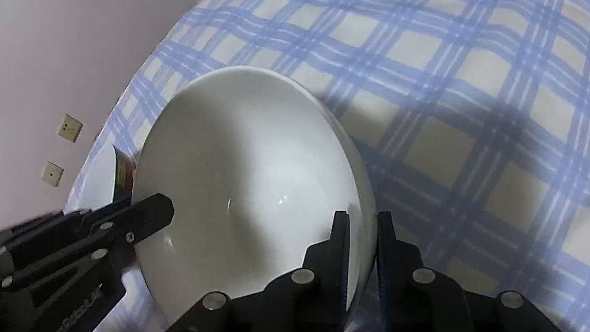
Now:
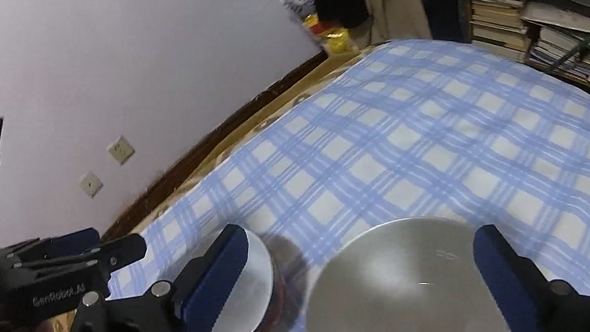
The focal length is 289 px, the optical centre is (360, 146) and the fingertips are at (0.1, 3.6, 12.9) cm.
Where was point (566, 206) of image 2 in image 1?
[477, 42]
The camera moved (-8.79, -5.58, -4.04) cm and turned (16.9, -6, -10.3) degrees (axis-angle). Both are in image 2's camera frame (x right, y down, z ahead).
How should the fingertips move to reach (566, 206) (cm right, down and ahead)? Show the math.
Match in image 1: (477, 42)
Lens distortion: too large to triangulate
Depth by eye ≈ 21.0 cm
Right of the camera ≈ 18.8 cm
Down from the camera ≈ 5.5 cm
From the fingertips = (right, down, depth) − fingertips = (18.8, 5.5, 21.0) − (0.1, 3.6, 12.9) = (18.7, 1.9, 8.1) cm
Between the fingers? no
